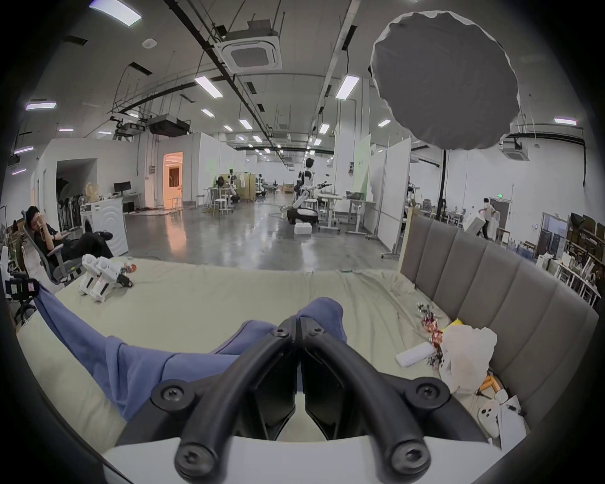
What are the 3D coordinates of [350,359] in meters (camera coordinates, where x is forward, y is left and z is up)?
(0.061, -0.019, -0.047)

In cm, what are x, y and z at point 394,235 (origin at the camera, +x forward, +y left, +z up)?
(253.6, -140.3, 11.2)

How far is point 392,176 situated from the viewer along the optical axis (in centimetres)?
261.5

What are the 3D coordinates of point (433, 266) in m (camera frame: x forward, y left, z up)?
(0.679, -0.597, -0.111)

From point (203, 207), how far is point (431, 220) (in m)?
6.708

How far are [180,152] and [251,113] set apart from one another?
10.098ft

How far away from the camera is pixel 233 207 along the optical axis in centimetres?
557.2

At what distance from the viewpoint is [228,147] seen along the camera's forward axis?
20.553ft

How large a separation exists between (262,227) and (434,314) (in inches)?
139.56

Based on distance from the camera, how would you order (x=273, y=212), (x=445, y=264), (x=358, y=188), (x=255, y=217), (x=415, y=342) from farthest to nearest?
(x=273, y=212) → (x=255, y=217) → (x=358, y=188) → (x=445, y=264) → (x=415, y=342)

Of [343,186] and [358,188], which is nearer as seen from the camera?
[358,188]

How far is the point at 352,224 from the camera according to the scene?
443.9 centimetres

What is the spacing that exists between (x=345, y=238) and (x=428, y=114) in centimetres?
278.5

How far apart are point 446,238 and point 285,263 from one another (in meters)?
1.786

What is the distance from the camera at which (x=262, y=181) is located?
22.101 feet

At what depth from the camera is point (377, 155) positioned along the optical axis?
3.282 meters

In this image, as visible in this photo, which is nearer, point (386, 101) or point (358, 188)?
point (386, 101)

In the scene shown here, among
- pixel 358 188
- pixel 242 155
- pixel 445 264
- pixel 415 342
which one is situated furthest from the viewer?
pixel 242 155

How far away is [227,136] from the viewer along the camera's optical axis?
6419mm

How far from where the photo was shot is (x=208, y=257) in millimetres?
2172

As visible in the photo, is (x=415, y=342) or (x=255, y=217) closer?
(x=415, y=342)

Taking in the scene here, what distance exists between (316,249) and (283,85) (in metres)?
5.936

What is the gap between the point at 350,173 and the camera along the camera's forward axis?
17.246 feet
